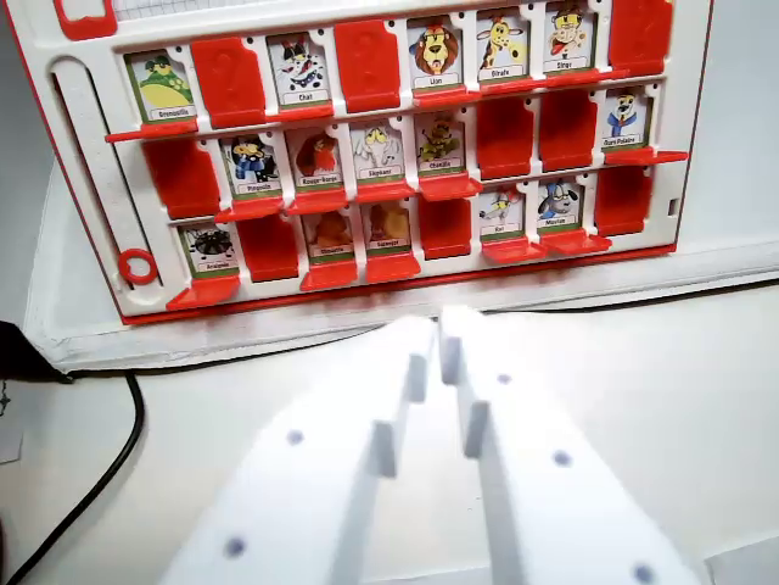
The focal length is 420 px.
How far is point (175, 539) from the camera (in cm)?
20.9
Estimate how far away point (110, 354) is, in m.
0.238
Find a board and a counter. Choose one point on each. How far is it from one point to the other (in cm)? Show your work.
Board: pixel (91, 159), depth ≈ 20.2 cm
Counter: pixel (682, 367), depth ≈ 23.9 cm
Difference across the image ≈ 32.6 cm
Depth difference = 23.9 - 20.2 = 3.7 cm
Straight-line distance = √(difference across the image² + depth difference²) = √(32.6² + 3.7²) = 32.8 cm
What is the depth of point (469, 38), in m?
0.195
